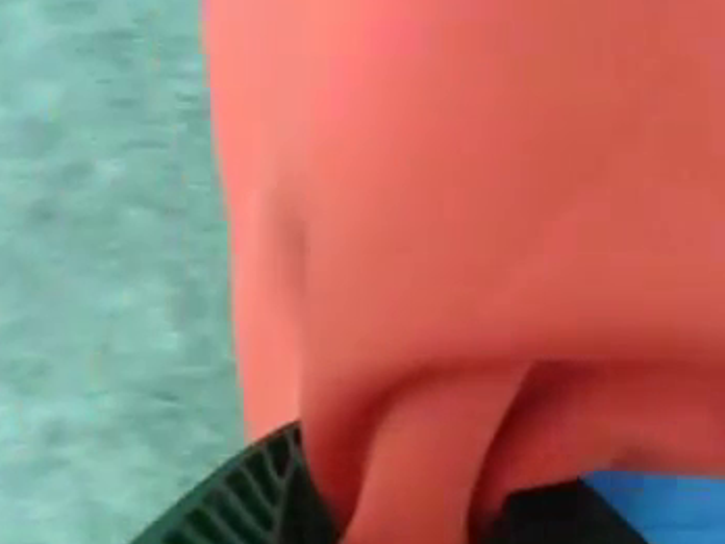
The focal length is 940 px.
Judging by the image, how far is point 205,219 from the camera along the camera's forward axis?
0.28m

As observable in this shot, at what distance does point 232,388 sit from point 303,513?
173mm

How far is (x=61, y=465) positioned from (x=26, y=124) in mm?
101

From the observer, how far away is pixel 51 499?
0.29 m

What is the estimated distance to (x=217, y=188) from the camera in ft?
0.94

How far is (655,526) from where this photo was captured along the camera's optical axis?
0.21 m

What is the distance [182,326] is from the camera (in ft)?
0.94

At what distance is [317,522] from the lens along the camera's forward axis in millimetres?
117

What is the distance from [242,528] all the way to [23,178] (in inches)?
8.29

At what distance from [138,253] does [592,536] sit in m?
0.21

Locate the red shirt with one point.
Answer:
[548, 205]

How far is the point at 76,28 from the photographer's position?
11.35 inches

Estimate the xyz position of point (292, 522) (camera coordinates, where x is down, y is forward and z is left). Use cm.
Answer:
(3.0, 11.2, 0.8)

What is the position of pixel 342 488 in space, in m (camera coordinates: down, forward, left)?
(0.026, 0.115, 0.002)

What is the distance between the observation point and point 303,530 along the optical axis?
115 mm
